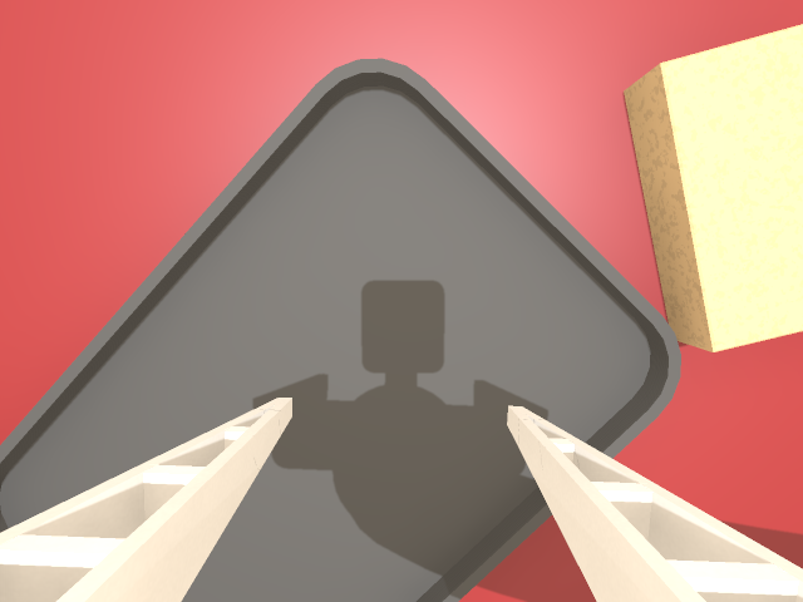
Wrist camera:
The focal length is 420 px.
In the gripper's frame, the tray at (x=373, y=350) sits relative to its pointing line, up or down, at 0.004 meters up.
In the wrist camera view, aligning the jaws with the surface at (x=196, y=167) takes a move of 0.095 meters to the left and 0.090 meters up.
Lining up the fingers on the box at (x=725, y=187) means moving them 0.126 meters to the right and 0.075 meters up.
